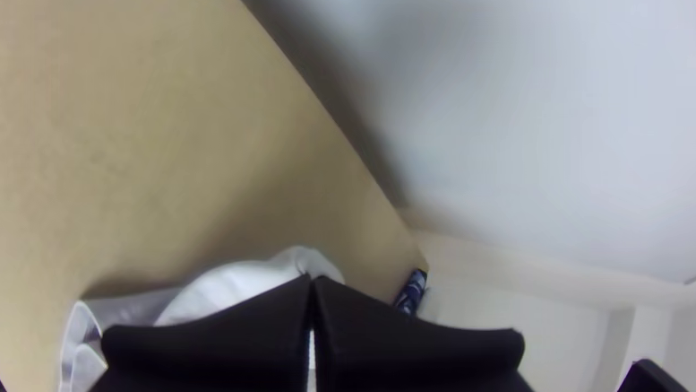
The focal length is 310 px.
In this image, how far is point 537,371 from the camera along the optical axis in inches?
61.09

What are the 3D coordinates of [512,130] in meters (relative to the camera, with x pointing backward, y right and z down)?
(-0.486, 0.296, -0.115)

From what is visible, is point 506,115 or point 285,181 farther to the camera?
point 506,115

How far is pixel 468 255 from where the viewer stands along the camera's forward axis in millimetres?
1179

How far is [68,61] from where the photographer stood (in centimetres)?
9.3

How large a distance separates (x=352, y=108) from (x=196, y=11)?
0.470 m

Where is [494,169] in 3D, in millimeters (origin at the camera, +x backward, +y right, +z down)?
(-625, 322, -59)

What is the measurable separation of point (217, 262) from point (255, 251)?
40 mm

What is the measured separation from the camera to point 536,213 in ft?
2.406

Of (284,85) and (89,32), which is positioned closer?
(89,32)

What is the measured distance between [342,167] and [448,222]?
783 millimetres

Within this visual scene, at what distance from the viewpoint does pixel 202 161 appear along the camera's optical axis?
0.184m

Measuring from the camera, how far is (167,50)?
0.145 m

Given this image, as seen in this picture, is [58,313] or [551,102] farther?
[551,102]

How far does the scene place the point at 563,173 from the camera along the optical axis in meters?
0.526

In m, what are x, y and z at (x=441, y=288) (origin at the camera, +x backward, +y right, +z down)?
(-1.955, 0.638, 0.612)

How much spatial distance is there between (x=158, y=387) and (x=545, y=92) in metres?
0.508

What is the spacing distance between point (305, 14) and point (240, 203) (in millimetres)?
332

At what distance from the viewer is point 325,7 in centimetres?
38.0

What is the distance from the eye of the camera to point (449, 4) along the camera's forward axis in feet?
1.031

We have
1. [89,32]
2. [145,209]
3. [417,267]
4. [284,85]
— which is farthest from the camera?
[417,267]

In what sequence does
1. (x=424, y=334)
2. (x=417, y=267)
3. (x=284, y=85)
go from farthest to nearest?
(x=417, y=267) → (x=284, y=85) → (x=424, y=334)

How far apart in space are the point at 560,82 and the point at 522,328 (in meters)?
1.915
